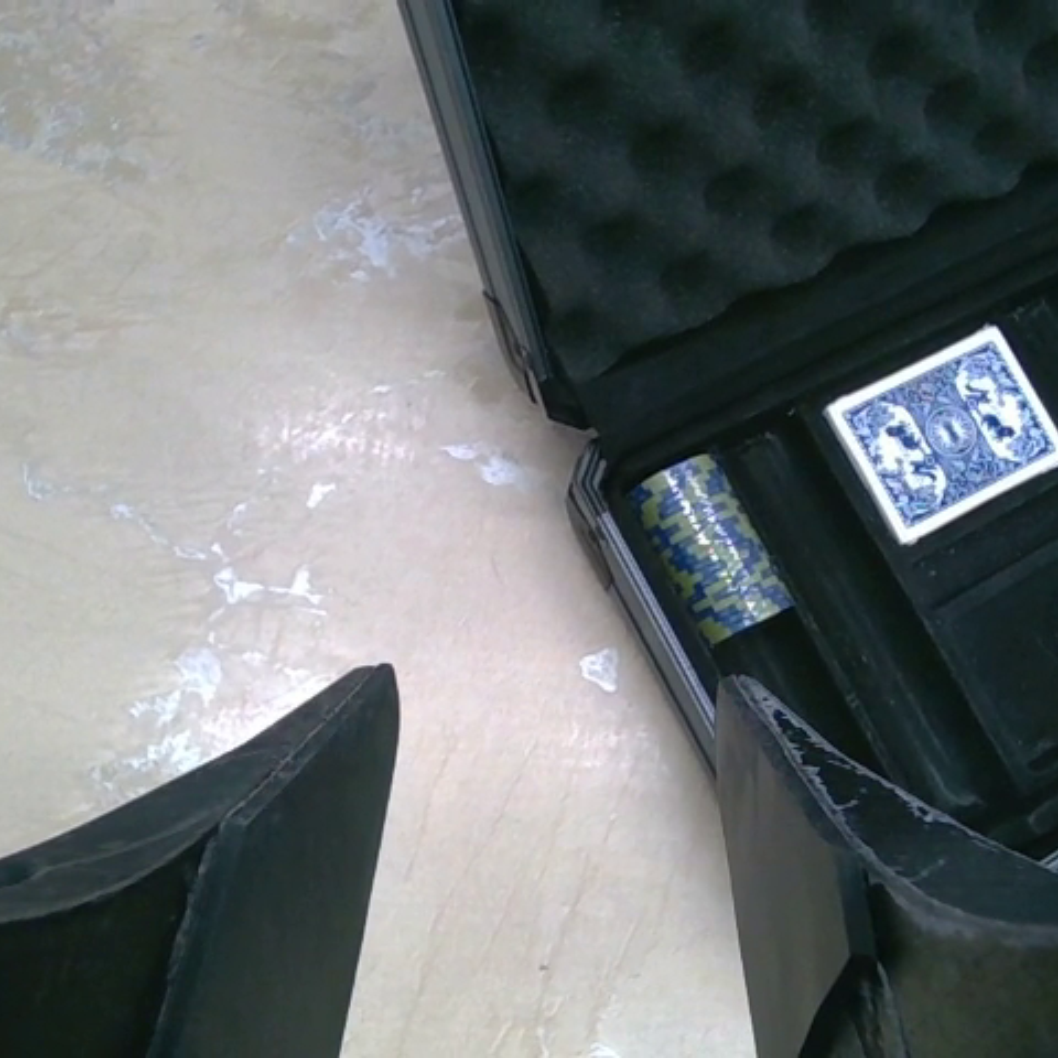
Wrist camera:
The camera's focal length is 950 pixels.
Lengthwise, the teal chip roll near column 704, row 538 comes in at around 6.5 centimeters.
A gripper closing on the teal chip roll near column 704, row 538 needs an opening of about 3.7 centimeters.
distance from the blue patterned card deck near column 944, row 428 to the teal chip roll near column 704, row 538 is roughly 12.3 centimeters
